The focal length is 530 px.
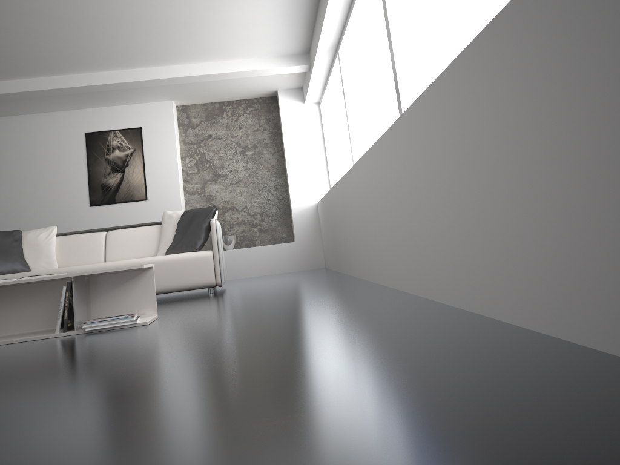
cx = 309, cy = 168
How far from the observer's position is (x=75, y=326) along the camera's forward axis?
2.81 metres

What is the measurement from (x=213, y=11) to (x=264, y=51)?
1.19 meters

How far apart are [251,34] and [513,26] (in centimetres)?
432

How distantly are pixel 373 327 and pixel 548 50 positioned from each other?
1.08 meters

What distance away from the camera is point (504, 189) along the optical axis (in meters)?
1.55

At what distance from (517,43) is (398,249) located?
5.66 feet

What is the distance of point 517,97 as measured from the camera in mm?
1409

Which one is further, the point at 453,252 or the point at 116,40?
the point at 116,40

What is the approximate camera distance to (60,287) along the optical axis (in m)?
3.07

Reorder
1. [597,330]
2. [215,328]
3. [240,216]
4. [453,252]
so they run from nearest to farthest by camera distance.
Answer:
1. [597,330]
2. [453,252]
3. [215,328]
4. [240,216]

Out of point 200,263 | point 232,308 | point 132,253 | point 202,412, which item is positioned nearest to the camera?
point 202,412

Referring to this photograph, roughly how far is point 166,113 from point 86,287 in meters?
4.48

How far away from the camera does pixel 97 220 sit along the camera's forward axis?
6990mm

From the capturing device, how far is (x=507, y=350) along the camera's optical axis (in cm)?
127

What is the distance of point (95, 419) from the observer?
1122 mm

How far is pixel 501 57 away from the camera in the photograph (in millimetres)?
1480

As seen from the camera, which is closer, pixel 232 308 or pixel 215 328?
pixel 215 328

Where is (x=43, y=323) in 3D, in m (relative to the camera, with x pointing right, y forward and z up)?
(-1.51, 3.03, -0.88)

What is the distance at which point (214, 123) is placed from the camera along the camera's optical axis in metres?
7.58

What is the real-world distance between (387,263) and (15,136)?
5.92m

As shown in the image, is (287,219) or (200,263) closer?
(200,263)

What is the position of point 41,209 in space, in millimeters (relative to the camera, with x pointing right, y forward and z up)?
(-3506, 6961, -531)

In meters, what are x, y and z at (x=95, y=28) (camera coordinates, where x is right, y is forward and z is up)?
(-1.96, 4.88, 1.28)
